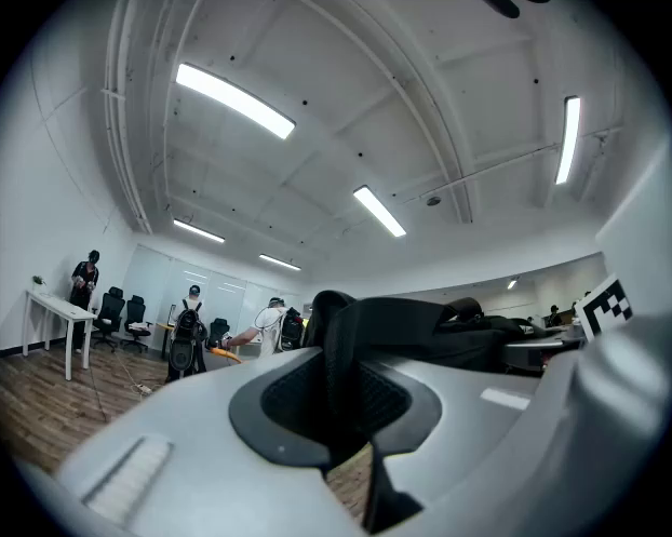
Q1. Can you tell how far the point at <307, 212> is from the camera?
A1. ~362 cm

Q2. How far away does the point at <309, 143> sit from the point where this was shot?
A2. ~206 cm

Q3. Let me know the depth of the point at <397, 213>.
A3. ~334 cm

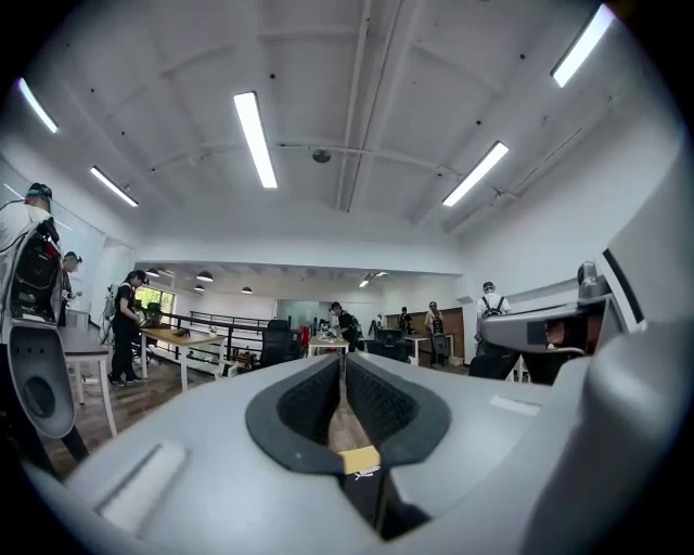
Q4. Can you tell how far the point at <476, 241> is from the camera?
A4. ~318 cm

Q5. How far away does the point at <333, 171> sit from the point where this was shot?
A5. ~263 cm

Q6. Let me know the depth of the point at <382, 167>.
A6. ~247 cm

